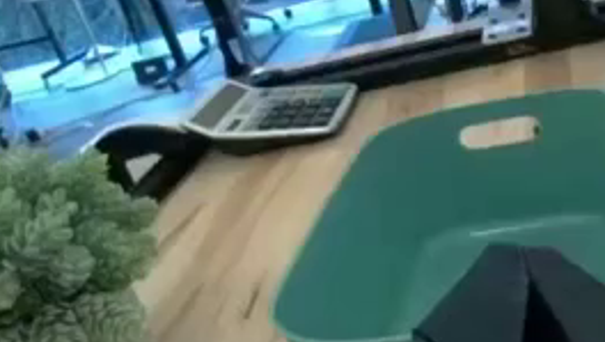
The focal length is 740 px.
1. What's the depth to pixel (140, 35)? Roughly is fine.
roughly 434 cm
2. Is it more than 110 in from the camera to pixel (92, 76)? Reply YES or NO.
YES
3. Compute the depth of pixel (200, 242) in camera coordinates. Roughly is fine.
roughly 55 cm
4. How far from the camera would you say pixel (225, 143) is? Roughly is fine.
roughly 69 cm
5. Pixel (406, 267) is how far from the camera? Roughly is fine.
roughly 41 cm
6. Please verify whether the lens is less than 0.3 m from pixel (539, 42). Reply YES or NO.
NO
